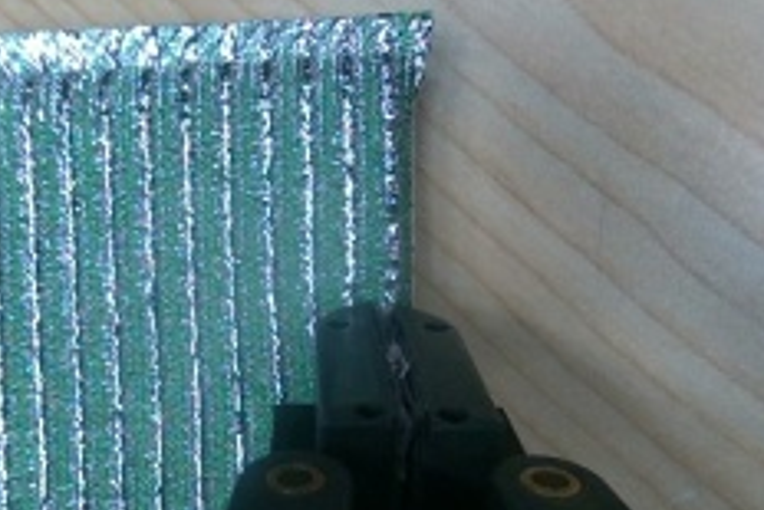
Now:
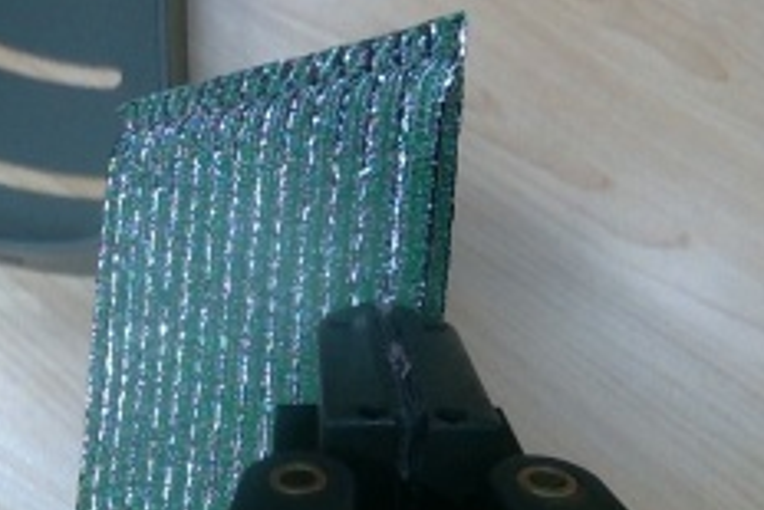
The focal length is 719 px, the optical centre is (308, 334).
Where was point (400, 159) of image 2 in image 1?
moved
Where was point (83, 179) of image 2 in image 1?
out of view
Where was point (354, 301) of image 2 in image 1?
moved
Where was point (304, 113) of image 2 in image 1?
moved
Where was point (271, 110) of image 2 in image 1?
moved
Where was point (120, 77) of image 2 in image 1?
out of view
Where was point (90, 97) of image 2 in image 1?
out of view
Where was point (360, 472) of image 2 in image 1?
on the gripper
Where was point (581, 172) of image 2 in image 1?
out of view
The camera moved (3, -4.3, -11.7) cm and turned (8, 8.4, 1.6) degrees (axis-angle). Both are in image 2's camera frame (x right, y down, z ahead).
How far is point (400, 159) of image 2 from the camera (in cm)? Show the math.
Match in image 1: it moved, so can't triangulate
Depth by eye ≈ 12.2 cm
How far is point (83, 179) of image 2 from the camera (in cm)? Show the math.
Match in image 1: out of view, so can't triangulate
Depth by eye ≈ 24.8 cm
